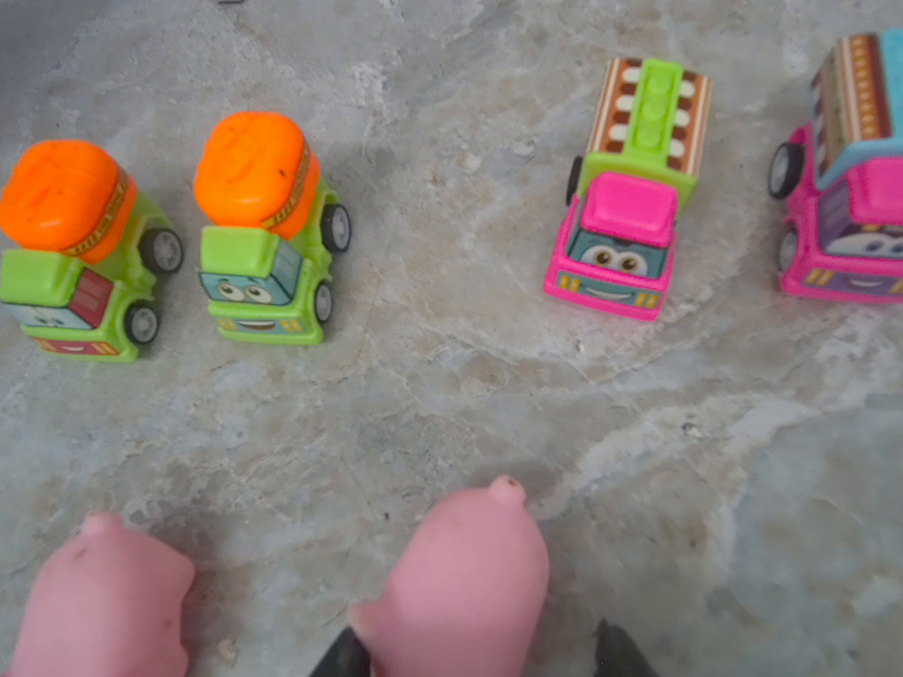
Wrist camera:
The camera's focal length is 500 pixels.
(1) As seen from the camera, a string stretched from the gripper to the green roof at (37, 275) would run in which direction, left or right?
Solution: left
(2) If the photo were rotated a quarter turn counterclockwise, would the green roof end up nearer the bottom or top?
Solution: bottom
